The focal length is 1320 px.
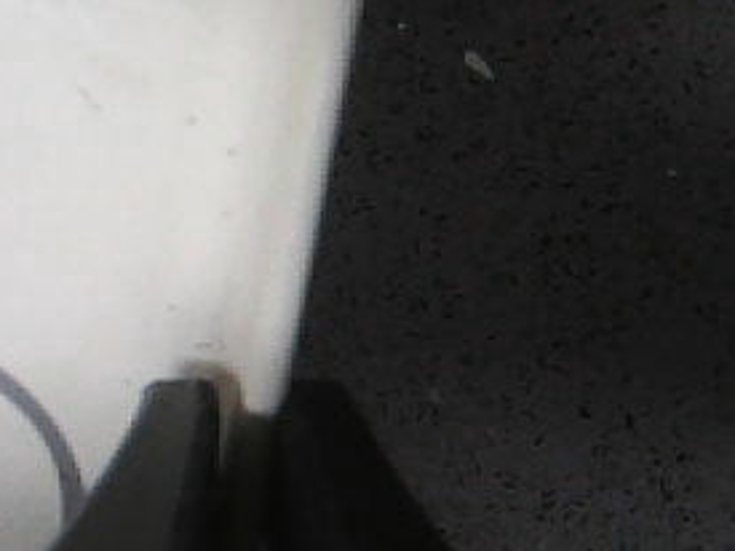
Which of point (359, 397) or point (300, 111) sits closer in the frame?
point (300, 111)

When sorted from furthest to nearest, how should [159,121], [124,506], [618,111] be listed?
[618,111]
[159,121]
[124,506]

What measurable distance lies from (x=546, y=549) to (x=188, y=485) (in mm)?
196

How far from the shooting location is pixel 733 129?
0.273 metres

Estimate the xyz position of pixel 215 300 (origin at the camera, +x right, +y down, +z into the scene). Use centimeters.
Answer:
(-1.5, 0.3, 13.3)

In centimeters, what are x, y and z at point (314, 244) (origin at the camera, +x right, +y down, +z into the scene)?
(-1.1, -0.6, 27.5)

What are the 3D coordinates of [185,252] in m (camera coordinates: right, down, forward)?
(-0.018, -0.002, 0.133)

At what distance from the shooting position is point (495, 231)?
0.275 meters

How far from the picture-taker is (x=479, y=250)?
0.904 ft

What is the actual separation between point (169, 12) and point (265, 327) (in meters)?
0.033

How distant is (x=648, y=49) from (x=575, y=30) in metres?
0.015

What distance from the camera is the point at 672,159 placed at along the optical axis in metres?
0.273

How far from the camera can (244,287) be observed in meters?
0.133

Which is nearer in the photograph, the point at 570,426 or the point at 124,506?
the point at 124,506

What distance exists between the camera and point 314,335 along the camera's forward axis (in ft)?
0.914

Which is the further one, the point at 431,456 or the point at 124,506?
the point at 431,456

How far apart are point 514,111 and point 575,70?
0.048ft

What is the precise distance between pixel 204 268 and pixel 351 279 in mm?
144

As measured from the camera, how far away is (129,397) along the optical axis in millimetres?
134

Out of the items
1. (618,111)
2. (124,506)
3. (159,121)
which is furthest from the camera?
(618,111)

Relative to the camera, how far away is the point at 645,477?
280 millimetres

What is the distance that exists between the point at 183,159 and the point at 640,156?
0.159 meters

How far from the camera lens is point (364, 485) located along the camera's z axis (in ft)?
0.327
